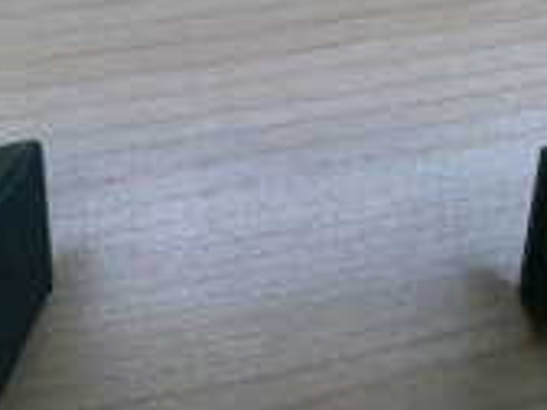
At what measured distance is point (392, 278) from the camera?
0.366ft

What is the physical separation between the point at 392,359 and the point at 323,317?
11 millimetres

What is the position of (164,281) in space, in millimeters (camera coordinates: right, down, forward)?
(-17, 12, 108)

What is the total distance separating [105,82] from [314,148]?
0.126ft

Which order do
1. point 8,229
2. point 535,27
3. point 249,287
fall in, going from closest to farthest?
1. point 8,229
2. point 249,287
3. point 535,27

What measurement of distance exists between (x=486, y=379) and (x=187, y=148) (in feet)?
0.190

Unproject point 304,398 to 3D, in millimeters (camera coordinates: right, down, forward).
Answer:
(4, 27, 103)

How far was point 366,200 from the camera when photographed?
4.59 inches

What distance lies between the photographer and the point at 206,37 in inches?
5.02

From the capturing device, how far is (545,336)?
0.361 ft

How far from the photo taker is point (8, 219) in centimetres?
7.5

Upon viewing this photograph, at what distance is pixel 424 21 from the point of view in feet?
0.436

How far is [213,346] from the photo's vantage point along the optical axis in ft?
0.344

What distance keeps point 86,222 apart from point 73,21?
4.1 centimetres

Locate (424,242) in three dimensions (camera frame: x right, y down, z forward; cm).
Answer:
(2.4, 0.6, 11.5)

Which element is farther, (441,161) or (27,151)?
(441,161)

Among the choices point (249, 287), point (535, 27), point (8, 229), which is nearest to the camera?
point (8, 229)

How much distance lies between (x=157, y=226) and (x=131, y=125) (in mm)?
19

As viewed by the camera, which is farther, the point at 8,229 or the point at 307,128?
the point at 307,128

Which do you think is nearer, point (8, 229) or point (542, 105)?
point (8, 229)

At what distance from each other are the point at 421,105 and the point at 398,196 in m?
0.019

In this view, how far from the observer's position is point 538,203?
0.303 feet

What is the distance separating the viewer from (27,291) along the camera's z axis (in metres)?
0.083
